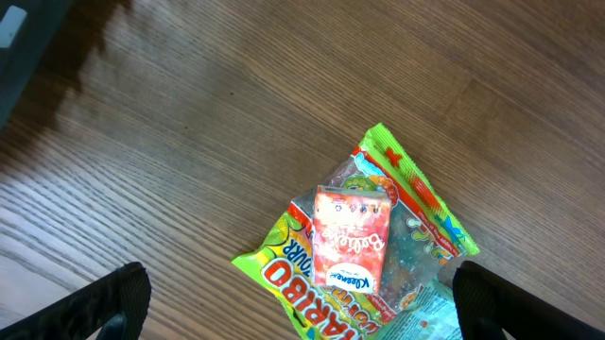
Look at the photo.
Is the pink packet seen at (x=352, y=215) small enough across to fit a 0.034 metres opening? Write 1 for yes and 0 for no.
0
